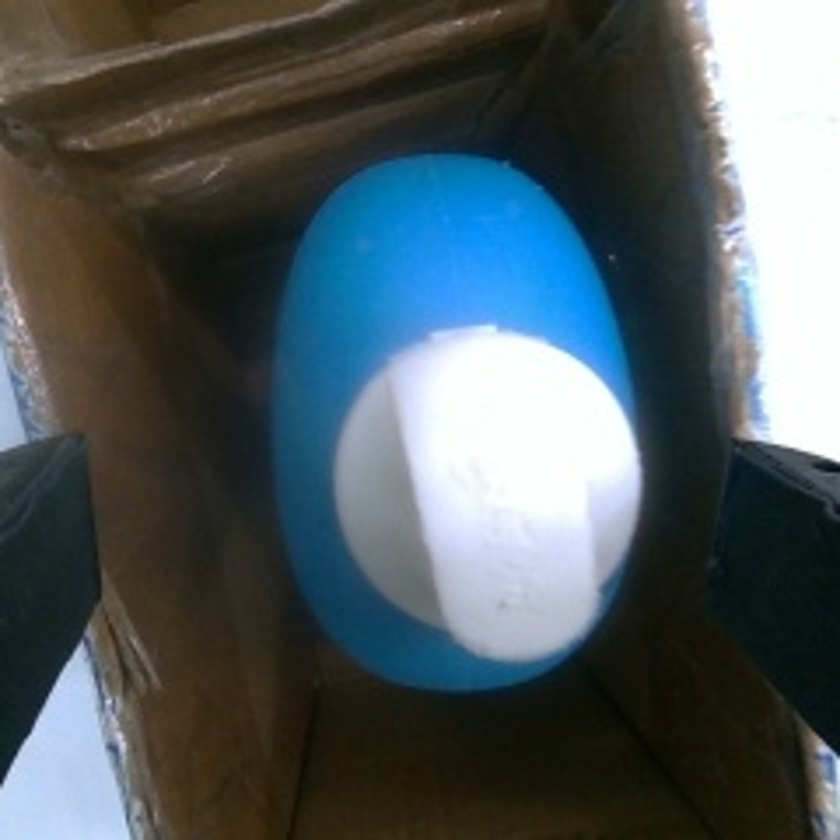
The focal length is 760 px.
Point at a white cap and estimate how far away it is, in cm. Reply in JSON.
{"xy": [488, 460], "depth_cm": 7.4}
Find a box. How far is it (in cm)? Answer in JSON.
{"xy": [162, 120], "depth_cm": 14.3}
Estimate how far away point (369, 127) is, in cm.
17.2
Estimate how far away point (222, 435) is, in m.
0.20
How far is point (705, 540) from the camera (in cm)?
11.1
